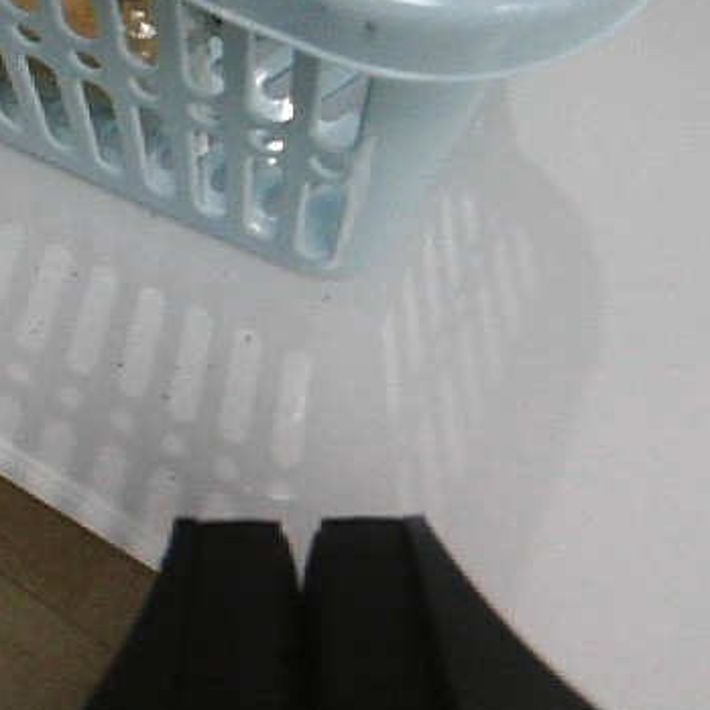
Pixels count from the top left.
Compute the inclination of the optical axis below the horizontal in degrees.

66

